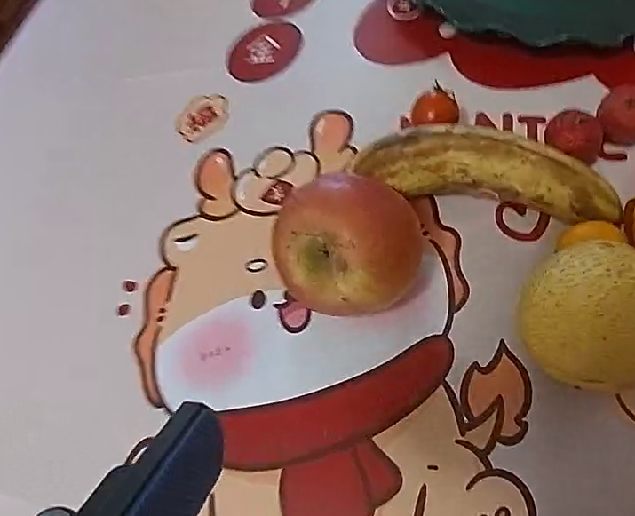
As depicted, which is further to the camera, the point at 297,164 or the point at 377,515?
the point at 297,164

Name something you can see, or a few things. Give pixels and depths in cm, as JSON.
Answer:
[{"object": "red apple", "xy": [348, 244], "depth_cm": 22.5}]

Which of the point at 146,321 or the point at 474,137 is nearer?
the point at 474,137

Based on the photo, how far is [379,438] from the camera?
239 millimetres

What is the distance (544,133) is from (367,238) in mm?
128

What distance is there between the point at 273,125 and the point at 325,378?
161mm

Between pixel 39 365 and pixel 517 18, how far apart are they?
1.242ft

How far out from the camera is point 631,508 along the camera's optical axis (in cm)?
19.7

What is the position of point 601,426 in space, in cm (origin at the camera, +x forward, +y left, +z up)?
(21.7, -12.7, -7.9)

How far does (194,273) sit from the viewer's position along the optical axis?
0.979 ft

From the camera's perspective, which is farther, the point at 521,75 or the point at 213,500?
the point at 521,75

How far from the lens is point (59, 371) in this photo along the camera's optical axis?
0.292m

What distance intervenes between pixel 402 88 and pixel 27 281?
273mm

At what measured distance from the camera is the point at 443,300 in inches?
10.28

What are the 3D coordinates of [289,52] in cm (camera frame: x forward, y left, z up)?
(36.1, 2.3, 14.1)

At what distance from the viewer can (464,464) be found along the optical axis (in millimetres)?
225

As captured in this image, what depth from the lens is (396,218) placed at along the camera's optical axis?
0.772 feet

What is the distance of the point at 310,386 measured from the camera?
0.257 meters
